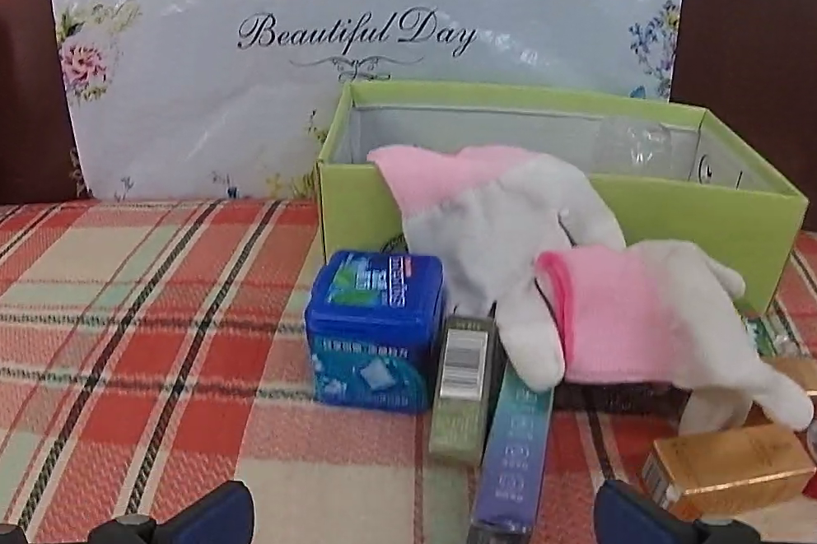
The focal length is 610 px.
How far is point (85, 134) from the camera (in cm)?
43.2
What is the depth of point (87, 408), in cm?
26.9
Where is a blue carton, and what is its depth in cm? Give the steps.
Location: (374, 311)
Edges: (363, 408), (380, 253)
Size in the image = sqrt((380 - 363)**2 + (408 - 253)**2) = 156 px
Real size ~ 7.0 cm
Distance from the camera = focal length * real size / size in the image = 610 * 7.0 / 156 = 27.4 cm
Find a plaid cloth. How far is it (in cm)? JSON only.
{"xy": [72, 366], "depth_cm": 29.1}
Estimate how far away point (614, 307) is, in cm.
26.0
